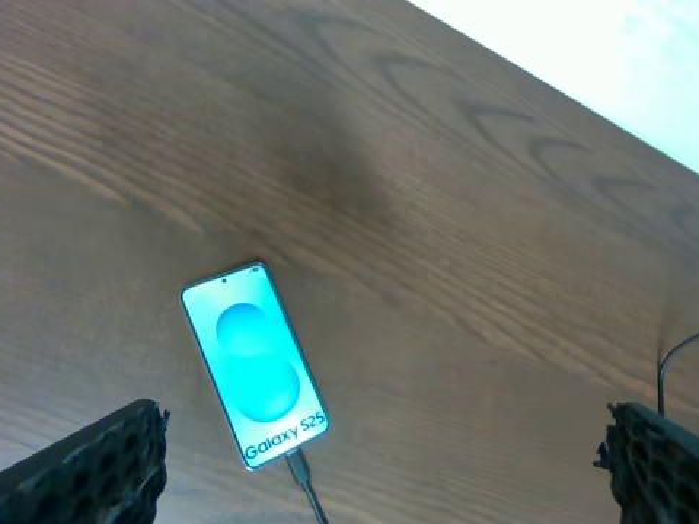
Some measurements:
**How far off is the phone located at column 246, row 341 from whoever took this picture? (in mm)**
About 364 mm from the camera.

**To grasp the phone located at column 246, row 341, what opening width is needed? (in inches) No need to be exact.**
Maybe 3 in.

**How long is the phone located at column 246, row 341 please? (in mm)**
Around 144 mm long.

